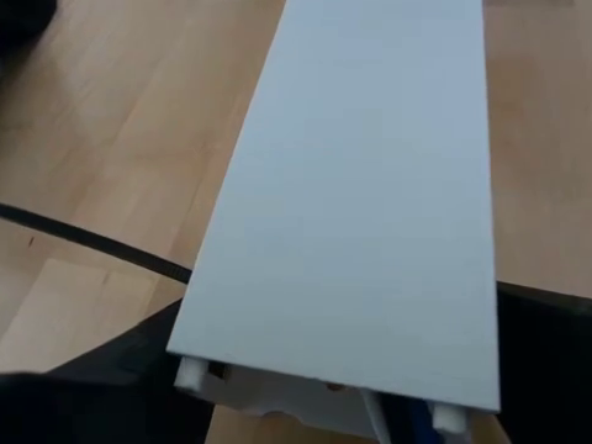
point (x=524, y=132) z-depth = 13.9 centimetres
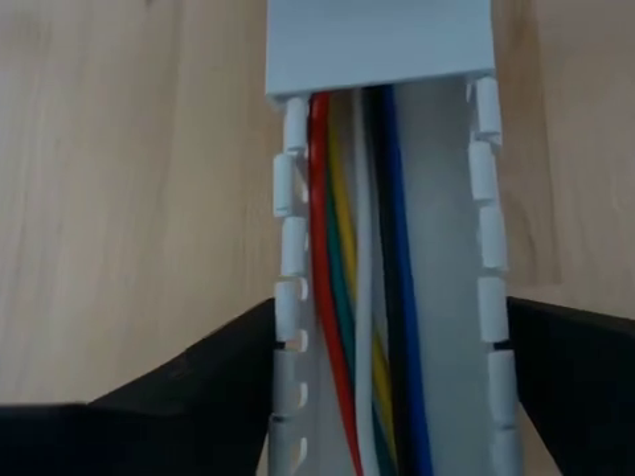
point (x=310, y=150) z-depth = 10.9 centimetres
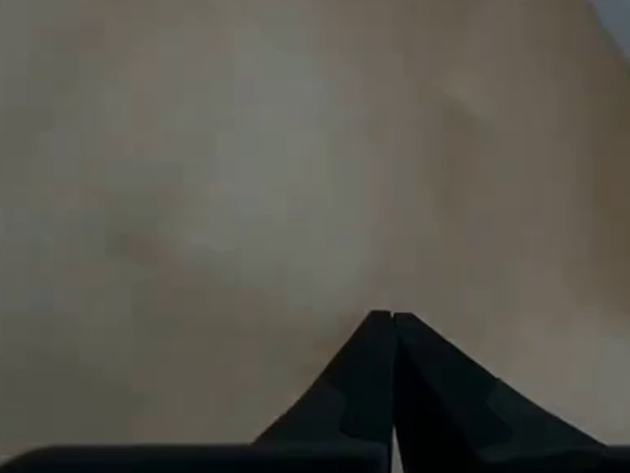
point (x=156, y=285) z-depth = 12.1 centimetres
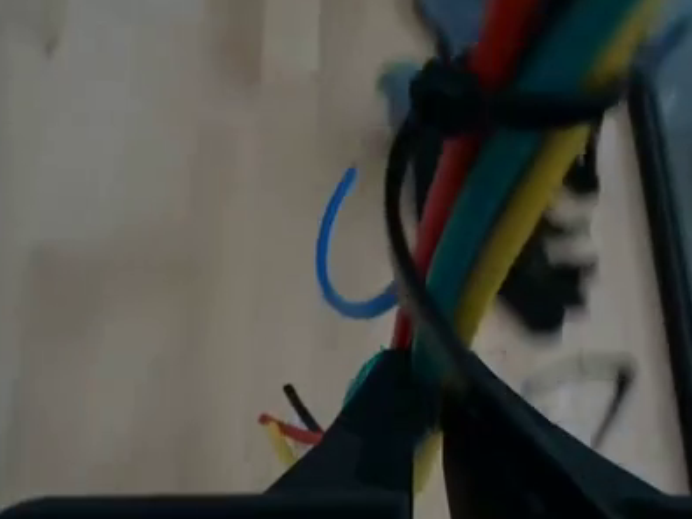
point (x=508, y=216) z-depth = 8.1 centimetres
